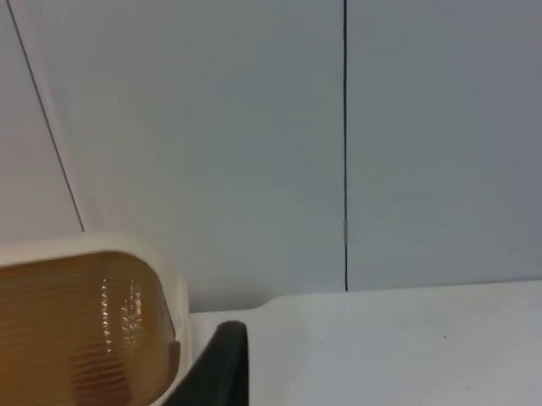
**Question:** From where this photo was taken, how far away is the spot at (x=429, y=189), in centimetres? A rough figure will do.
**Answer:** It's about 76 centimetres away.

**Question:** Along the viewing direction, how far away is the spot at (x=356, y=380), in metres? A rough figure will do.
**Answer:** Close to 0.71 metres.

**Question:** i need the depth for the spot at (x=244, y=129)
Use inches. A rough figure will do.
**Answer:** 28 inches.

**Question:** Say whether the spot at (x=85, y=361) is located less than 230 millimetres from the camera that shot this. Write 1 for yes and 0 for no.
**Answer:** 0

